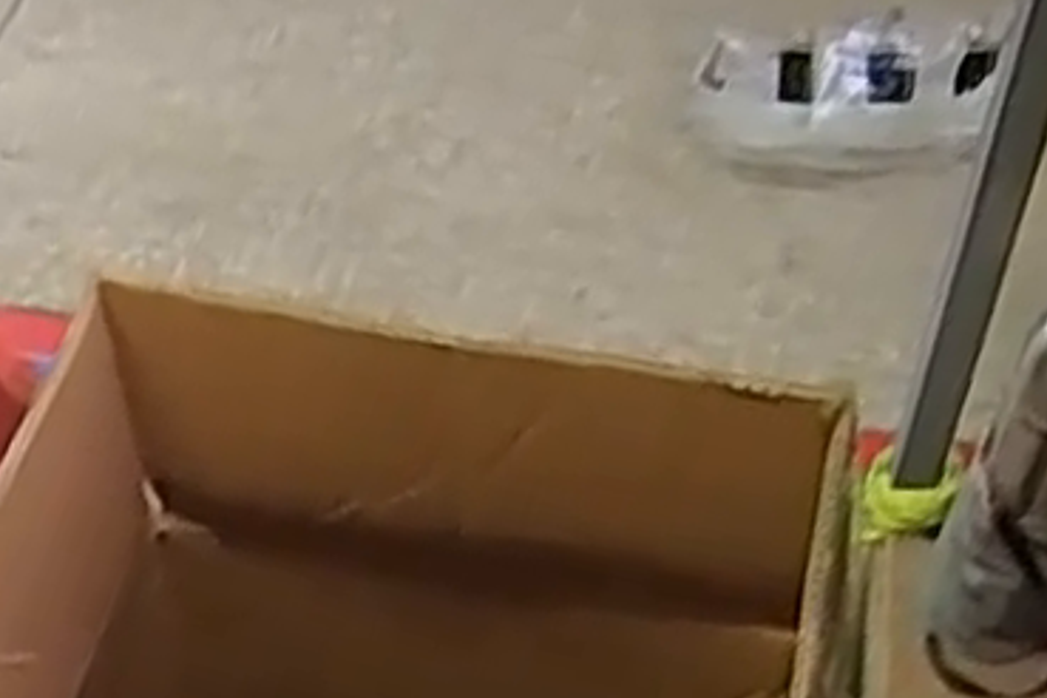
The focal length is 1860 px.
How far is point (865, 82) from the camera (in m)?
1.641
